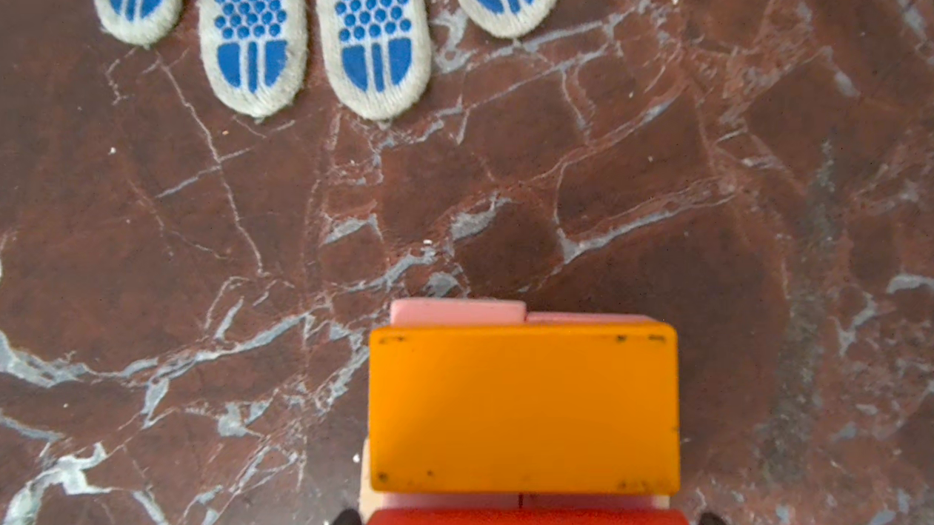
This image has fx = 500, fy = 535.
The orange block at <533, 406> has a depth from the camera of 9.4 centimeters.
Taking its longest dimension, the orange block at <533, 406> measures about 5.8 centimeters.
